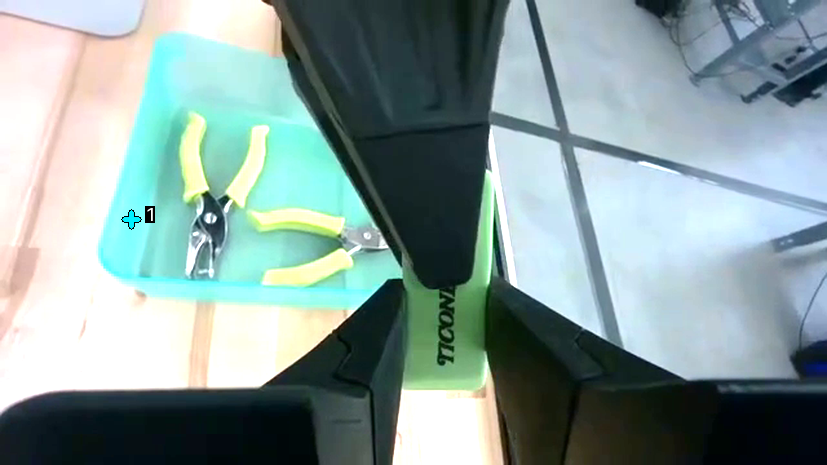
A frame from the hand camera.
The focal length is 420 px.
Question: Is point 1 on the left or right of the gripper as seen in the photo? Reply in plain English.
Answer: With respect to the fingers, point 1 is located on the left.

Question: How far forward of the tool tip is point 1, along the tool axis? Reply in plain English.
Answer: The remaining forward travel before the fingers are even with point 1 is 15.9 cm.

